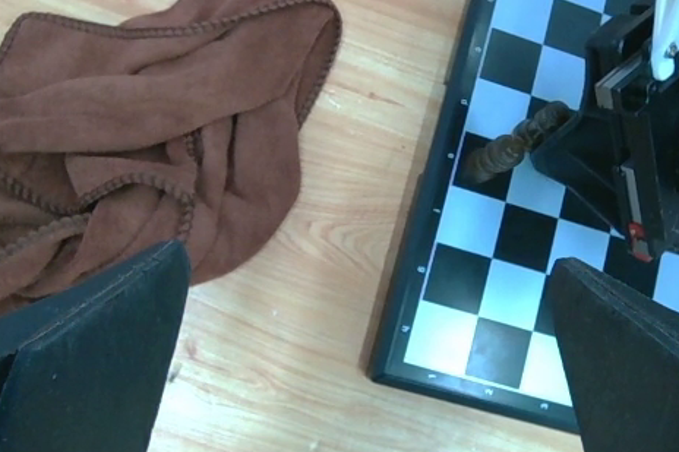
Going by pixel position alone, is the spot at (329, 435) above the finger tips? No
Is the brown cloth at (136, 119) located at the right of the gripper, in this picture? No
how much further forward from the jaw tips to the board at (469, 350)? 66 millimeters
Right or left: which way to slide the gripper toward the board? Right
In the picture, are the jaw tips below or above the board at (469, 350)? Above
